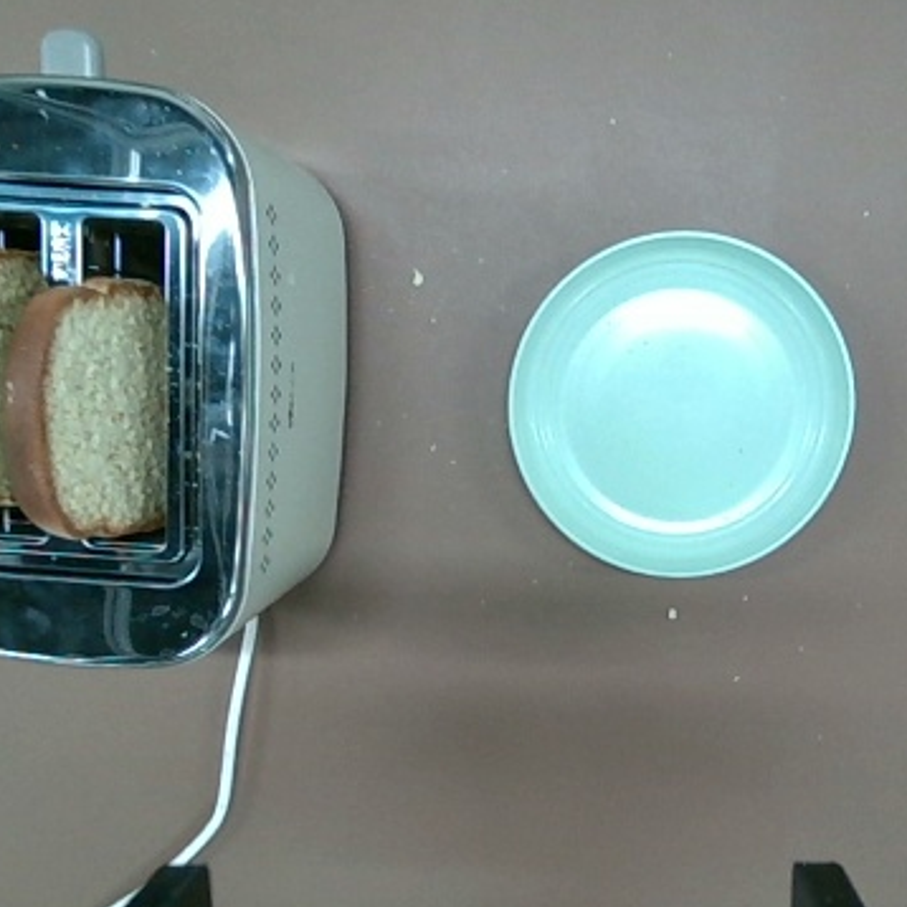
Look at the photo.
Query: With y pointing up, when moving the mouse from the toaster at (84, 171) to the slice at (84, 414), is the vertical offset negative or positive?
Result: Negative
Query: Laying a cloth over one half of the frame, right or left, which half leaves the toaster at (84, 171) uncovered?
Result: Right
